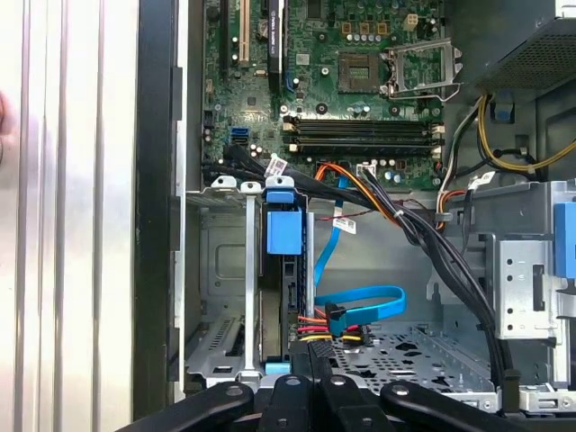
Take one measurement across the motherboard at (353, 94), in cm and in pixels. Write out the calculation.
True size ≈ 23.5 cm
Edges: (204, 94), (436, 94)
Size in the image = 436 - 204 = 232 px
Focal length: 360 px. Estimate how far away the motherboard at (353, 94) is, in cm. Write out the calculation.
Distance from the camera = focal length · true size / size in the image = 360 · 23.5 / 232 = 36.5 cm
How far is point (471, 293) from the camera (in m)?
0.25
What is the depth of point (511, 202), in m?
0.26
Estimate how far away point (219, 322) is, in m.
0.34
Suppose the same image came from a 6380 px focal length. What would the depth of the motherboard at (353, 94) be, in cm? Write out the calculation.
Distance from the camera = focal length · true size / size in the image = 6380 · 23.5 / 232 = 646.2 cm
